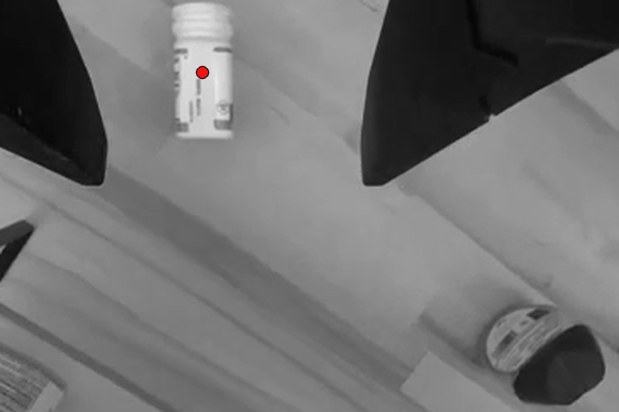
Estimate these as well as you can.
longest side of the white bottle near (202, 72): 8.3 cm
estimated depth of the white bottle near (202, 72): 34.4 cm
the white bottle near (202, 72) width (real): 3.7 cm
